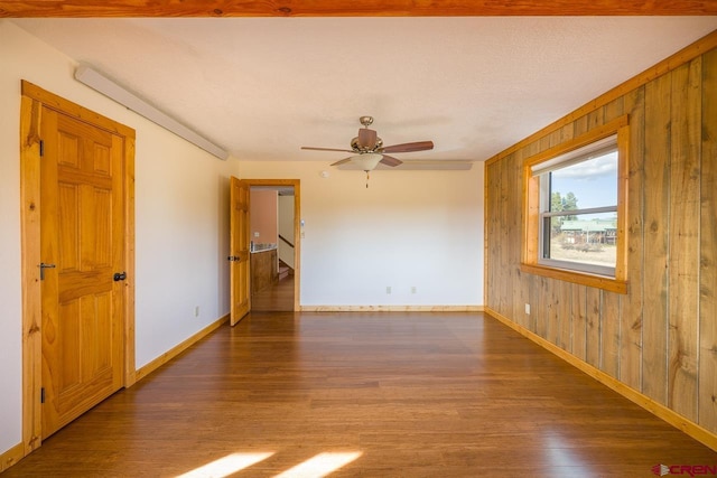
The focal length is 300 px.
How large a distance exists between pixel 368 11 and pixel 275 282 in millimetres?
6982

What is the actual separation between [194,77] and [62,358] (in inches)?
82.8

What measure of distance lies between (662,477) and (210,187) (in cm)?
463

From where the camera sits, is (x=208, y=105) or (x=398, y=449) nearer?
(x=398, y=449)

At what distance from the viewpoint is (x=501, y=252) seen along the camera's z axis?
438cm

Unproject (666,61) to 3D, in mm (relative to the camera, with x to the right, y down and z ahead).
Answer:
(2029, -1175, 1991)

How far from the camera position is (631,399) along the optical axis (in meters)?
2.27

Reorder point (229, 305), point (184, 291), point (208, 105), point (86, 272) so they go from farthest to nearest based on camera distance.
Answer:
point (229, 305)
point (184, 291)
point (208, 105)
point (86, 272)

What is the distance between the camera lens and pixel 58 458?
1695 mm

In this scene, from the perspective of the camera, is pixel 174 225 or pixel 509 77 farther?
pixel 174 225

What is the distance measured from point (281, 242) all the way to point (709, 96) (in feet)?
29.0

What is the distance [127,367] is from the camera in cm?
245

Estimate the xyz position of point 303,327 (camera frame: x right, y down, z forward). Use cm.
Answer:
(-75, 119, 406)

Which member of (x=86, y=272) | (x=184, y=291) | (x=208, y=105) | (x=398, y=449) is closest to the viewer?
(x=398, y=449)

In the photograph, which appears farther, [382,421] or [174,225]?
[174,225]

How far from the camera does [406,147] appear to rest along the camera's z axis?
2873mm

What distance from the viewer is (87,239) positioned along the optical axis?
211 centimetres

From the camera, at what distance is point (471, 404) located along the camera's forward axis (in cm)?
222

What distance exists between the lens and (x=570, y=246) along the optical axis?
3207 millimetres

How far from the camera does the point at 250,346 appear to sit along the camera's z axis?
11.1ft

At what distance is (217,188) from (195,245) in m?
0.96

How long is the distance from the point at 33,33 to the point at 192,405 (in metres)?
2.55

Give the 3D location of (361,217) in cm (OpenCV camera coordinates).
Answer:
(5, -35, 490)
